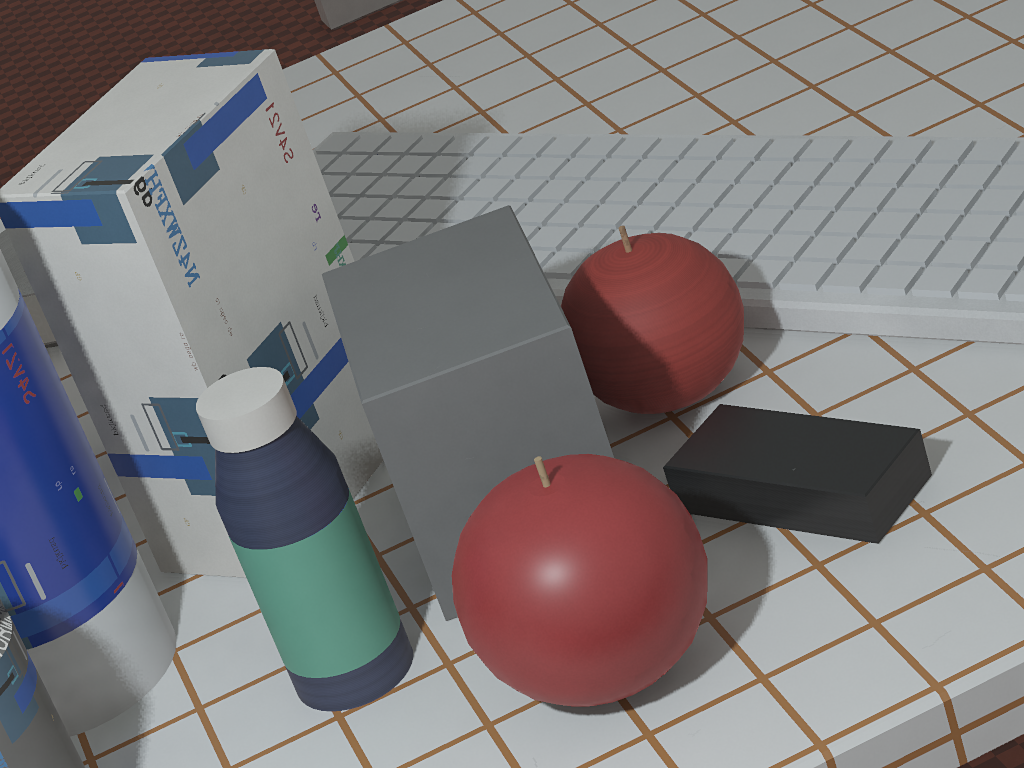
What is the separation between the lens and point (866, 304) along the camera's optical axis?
952 millimetres

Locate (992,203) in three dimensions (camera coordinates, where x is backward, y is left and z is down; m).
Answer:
(-0.982, -0.187, -0.070)

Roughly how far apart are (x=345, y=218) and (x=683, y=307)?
0.892 ft

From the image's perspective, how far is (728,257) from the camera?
1.012 meters

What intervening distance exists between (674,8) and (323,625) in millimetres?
537

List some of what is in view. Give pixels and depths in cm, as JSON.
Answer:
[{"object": "bottle", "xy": [302, 545], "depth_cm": 82.3}, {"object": "block", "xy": [800, 472], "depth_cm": 85.9}]

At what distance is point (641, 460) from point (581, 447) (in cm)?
7.7

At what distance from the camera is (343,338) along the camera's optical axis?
2.880 feet

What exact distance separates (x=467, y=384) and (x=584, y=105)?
398 mm

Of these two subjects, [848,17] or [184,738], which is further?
[848,17]

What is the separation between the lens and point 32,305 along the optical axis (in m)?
1.144

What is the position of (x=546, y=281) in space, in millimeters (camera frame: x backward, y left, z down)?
(-869, -12, -35)

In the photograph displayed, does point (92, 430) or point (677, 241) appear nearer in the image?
point (677, 241)

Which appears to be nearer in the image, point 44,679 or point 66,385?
point 44,679

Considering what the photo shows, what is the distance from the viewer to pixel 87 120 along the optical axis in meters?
0.917

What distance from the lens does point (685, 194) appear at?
1069 mm

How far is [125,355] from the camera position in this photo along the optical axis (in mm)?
901

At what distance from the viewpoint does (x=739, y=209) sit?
1040 millimetres
